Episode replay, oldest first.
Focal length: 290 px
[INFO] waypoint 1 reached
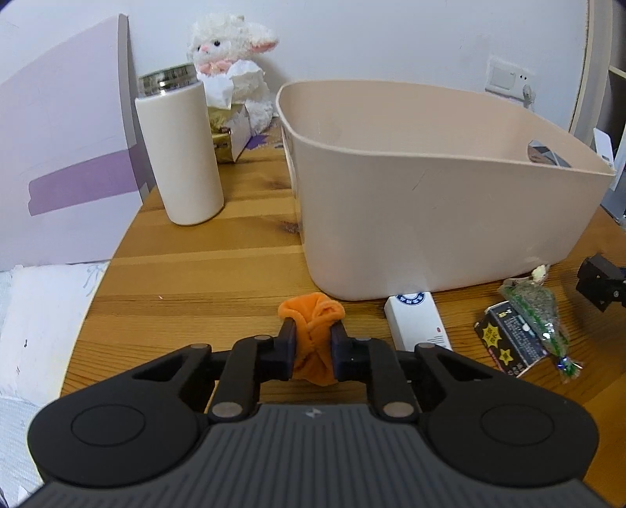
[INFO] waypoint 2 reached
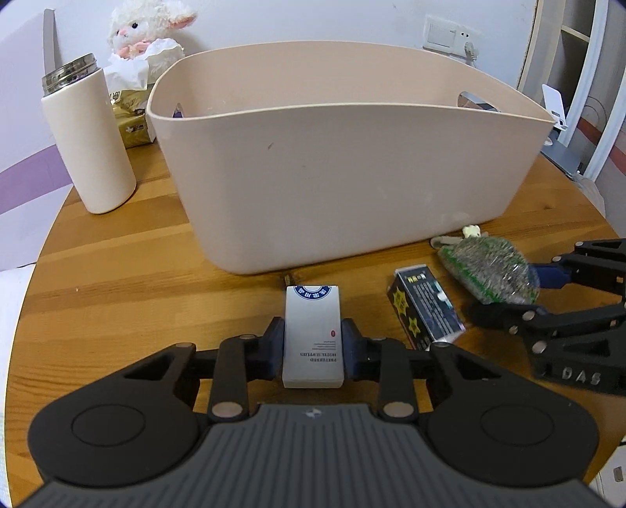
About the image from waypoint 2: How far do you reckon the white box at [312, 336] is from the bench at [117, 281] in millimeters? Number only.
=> 158
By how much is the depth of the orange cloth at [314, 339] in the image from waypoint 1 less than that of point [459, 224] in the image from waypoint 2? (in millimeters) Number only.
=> 75
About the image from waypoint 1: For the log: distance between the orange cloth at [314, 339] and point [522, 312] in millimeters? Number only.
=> 147
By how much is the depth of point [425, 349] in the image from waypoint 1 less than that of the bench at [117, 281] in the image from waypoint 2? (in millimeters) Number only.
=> 95
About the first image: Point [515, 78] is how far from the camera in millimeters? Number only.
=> 497
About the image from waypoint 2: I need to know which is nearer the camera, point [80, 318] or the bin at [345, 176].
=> bin at [345, 176]
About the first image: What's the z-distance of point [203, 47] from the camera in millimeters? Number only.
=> 358
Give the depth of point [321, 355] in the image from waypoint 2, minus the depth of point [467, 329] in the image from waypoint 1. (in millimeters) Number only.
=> -51
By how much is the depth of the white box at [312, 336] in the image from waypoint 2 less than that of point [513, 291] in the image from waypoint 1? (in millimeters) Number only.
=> 36
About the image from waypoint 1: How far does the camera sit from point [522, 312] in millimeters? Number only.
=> 161
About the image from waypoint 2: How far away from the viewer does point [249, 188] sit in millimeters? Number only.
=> 128
